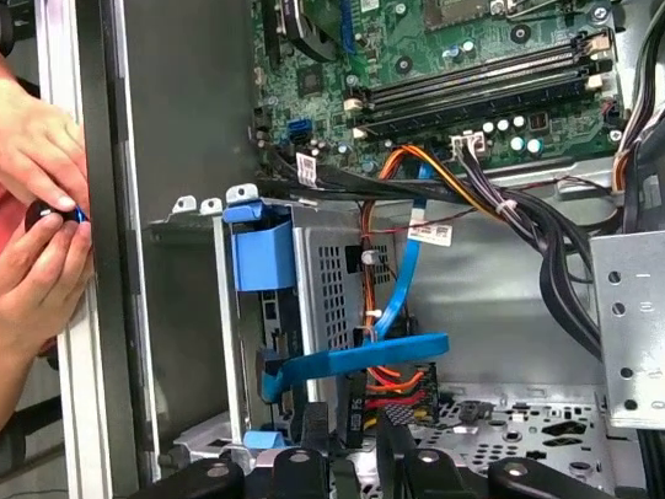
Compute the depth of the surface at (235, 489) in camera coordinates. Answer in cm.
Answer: The distance between the lens and the surface at (235, 489) is 10.7 centimeters.
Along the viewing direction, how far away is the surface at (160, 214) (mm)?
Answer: The surface at (160, 214) sits 257 millimeters from the camera.
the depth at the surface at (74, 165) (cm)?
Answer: From where the picture was taken, the surface at (74, 165) is about 45.6 centimeters away.
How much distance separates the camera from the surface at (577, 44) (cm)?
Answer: The surface at (577, 44) has a depth from the camera of 27.6 centimeters.
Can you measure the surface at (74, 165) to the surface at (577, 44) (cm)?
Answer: The distance of the surface at (74, 165) from the surface at (577, 44) is about 42.7 centimeters.
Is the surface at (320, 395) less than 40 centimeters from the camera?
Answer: yep
